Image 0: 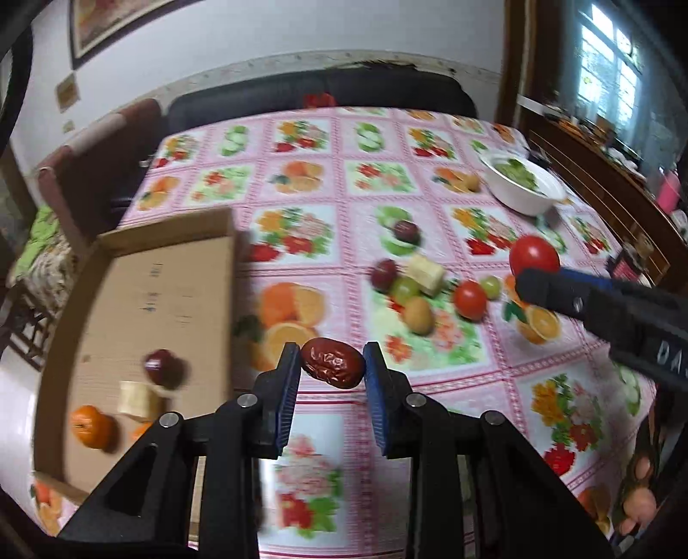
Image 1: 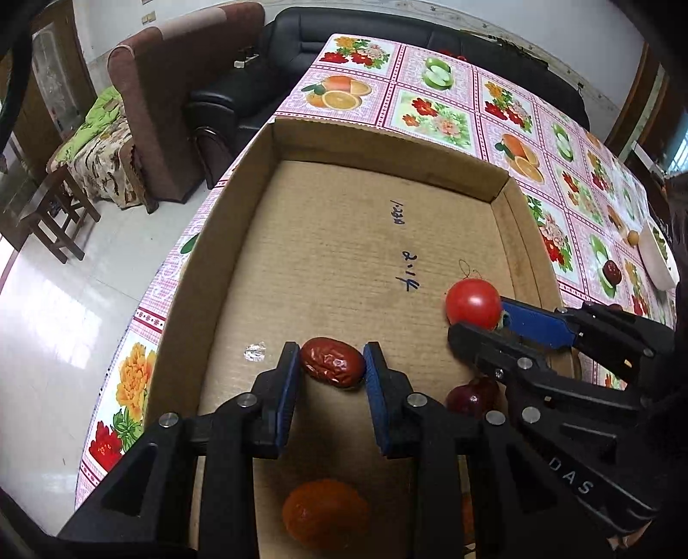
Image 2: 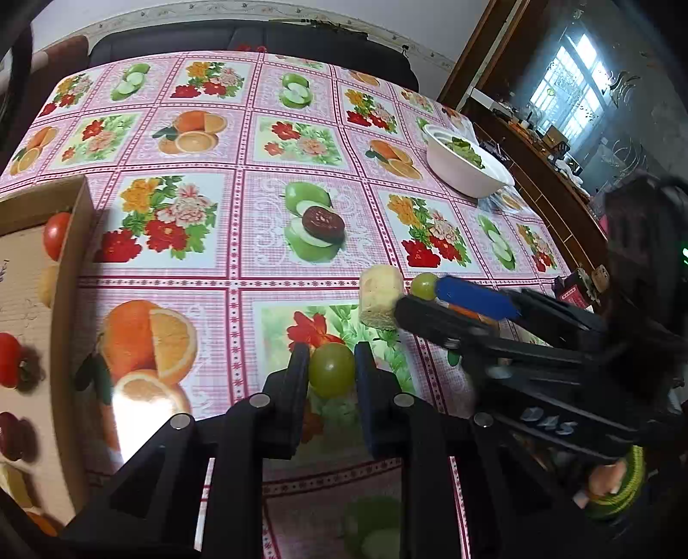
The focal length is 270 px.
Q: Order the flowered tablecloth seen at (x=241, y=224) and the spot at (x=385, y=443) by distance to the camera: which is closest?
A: the spot at (x=385, y=443)
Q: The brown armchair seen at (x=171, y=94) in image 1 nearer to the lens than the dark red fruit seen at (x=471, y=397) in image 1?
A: nope
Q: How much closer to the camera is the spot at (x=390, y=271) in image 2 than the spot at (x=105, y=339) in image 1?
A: 0.697 metres
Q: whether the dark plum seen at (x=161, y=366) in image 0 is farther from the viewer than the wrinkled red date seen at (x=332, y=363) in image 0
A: yep
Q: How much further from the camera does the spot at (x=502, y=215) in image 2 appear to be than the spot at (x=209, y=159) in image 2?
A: 0.130 metres
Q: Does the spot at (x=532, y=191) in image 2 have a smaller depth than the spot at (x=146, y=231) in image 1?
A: yep
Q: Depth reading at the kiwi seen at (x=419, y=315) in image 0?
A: 0.197 metres
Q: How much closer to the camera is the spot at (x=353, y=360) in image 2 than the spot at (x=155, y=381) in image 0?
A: 0.041 metres
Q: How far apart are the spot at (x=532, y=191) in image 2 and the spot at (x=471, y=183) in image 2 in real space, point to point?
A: 0.817 metres
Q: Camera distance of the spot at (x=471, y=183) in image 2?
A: 0.291 metres
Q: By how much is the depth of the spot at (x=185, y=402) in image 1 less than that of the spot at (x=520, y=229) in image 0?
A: 0.192 metres
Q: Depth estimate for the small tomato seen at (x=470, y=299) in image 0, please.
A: 0.198 metres
